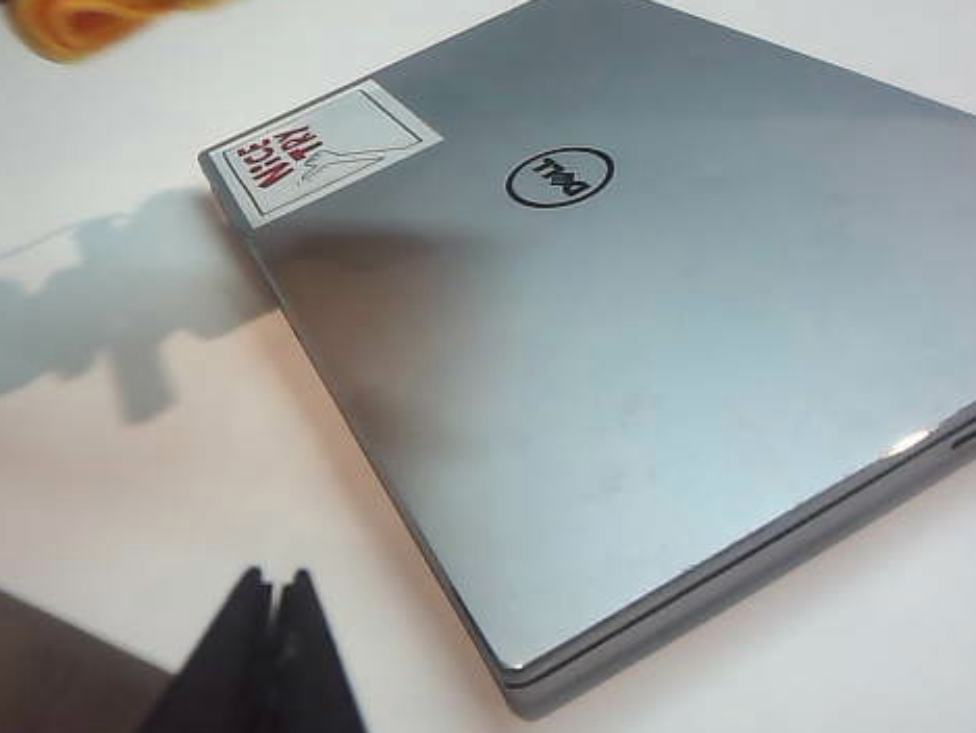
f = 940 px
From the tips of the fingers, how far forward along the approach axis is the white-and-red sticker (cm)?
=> 33 cm
